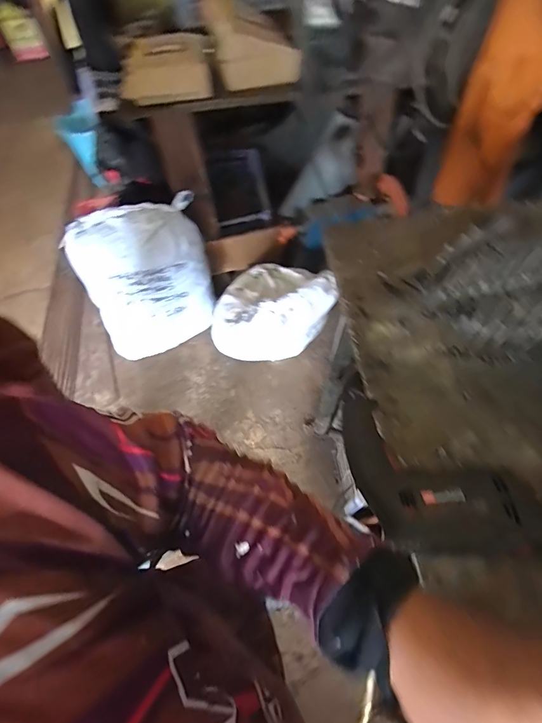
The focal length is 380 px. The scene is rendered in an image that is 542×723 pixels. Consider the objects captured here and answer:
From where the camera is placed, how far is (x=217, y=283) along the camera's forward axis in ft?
5.441

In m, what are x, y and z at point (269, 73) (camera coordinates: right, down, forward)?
(-0.005, -0.946, 1.260)

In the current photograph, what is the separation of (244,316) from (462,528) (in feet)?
2.846

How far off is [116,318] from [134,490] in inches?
52.02

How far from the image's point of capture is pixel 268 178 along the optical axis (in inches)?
76.47

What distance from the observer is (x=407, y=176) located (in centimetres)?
139.0

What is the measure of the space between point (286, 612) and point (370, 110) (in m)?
1.577

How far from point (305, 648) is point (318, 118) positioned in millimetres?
1953

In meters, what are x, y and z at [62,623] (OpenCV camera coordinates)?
(-0.079, 0.099, 0.145)

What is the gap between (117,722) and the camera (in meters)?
0.150

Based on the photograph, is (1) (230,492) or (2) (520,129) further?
(2) (520,129)

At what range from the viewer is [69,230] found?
1295 mm

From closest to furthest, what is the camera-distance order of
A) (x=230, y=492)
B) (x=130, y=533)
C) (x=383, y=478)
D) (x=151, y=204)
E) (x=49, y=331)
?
1. (x=130, y=533)
2. (x=230, y=492)
3. (x=383, y=478)
4. (x=151, y=204)
5. (x=49, y=331)

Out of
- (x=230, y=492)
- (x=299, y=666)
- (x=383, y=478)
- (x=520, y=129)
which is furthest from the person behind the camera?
(x=299, y=666)

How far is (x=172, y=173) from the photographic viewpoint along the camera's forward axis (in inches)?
51.83

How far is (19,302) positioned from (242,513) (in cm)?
202.6

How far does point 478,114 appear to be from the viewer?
1.013 meters

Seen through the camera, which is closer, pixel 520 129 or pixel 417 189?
pixel 520 129

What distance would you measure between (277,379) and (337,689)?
944mm

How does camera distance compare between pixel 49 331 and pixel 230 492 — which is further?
pixel 49 331

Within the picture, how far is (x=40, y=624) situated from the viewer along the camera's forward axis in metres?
0.139

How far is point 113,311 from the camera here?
4.614 feet

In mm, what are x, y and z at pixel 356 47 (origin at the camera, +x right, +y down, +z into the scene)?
(237, -873, 1067)
